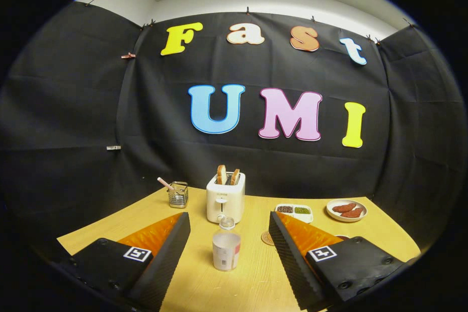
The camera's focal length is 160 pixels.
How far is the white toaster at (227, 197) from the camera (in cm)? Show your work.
Real size ~ 11.8 cm
Opposite edges: (207, 197), (244, 198)
Apparent size = sqrt((244 - 207)**2 + (198 - 197)**2) = 37 px
Depth = focal length * real size / apparent size = 160 * 11.8 / 37 = 51.0 cm
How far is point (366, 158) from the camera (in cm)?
79.5
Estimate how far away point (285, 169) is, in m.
0.847
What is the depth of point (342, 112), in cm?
79.3
